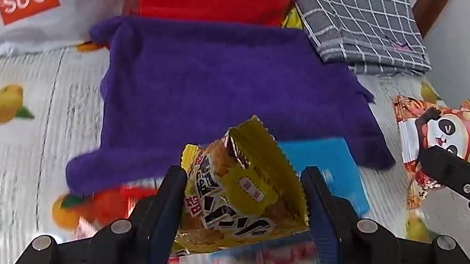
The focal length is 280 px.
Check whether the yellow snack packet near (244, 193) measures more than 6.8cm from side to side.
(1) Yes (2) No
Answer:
2
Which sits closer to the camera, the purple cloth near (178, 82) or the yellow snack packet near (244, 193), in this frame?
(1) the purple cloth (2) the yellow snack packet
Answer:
2
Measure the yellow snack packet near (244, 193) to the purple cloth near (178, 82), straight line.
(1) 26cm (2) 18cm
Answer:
1
